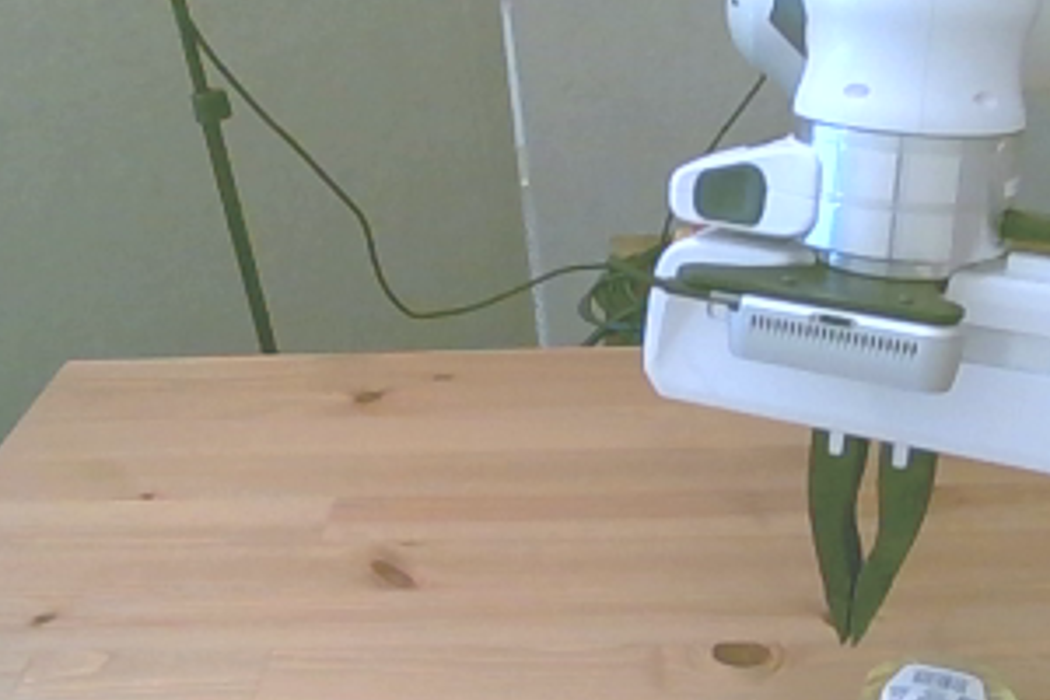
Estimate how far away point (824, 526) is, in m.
0.581
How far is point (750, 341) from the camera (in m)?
0.561
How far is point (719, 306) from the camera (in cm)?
56.5
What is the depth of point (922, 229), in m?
0.495
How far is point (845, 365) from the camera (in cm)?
54.6
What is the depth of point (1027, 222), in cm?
51.2
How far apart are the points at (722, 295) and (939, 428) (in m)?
0.104
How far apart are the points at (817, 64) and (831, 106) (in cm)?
1.9
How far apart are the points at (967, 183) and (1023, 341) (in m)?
0.065
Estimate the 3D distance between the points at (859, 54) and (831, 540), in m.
0.203
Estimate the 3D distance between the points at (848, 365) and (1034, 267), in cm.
8.1
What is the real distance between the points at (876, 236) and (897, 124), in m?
0.040
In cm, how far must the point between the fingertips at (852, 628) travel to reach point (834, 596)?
2.3
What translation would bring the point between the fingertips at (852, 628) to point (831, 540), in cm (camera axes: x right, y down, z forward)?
-1.2, -4.0, -2.1
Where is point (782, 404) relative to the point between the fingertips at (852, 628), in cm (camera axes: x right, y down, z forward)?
-3.4, -9.7, -3.9
